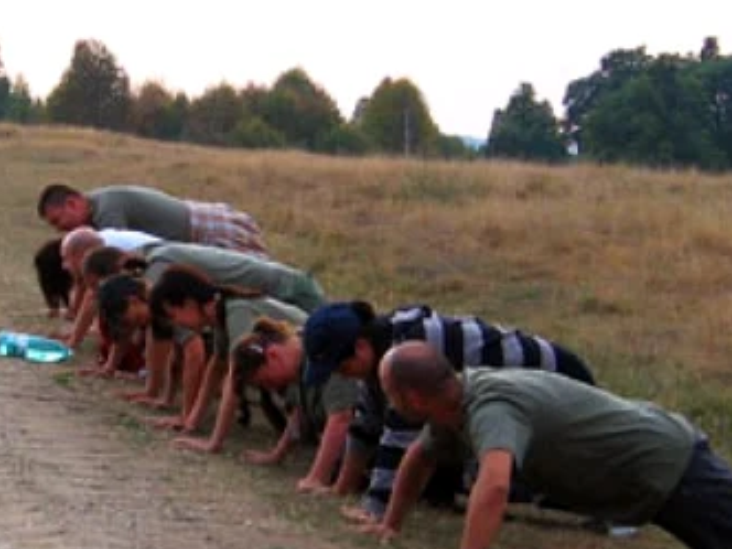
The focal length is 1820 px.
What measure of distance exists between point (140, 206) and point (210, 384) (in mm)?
3506

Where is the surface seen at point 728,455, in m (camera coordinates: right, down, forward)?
(2.15, 1.07, 10.99)

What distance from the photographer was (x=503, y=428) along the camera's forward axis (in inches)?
256

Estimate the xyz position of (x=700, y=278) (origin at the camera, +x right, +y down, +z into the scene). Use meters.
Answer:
(3.07, 0.04, 17.02)

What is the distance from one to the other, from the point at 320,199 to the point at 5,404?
47.7 ft

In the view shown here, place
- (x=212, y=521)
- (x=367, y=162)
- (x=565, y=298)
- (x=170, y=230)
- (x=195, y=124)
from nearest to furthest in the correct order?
(x=212, y=521)
(x=170, y=230)
(x=565, y=298)
(x=367, y=162)
(x=195, y=124)

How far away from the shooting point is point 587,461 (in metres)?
6.89

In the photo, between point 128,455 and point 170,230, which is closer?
point 128,455

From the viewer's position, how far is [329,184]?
24.5 metres

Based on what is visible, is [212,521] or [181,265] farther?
[181,265]

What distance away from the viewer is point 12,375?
960 centimetres

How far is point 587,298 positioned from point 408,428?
879cm

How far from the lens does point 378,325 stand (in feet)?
25.2

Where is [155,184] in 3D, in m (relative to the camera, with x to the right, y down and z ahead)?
(-2.91, -1.25, 25.02)

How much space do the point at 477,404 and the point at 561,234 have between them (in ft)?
42.8

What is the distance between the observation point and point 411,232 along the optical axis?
20.1 metres

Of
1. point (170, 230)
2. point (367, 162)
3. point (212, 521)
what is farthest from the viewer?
point (367, 162)

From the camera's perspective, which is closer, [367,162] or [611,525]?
[611,525]

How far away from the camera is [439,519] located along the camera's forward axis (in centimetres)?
799

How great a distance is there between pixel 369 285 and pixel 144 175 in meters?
10.3

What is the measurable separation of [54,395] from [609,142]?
52521 millimetres

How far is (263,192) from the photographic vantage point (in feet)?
78.6

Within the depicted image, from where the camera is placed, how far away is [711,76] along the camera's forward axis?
6815 centimetres
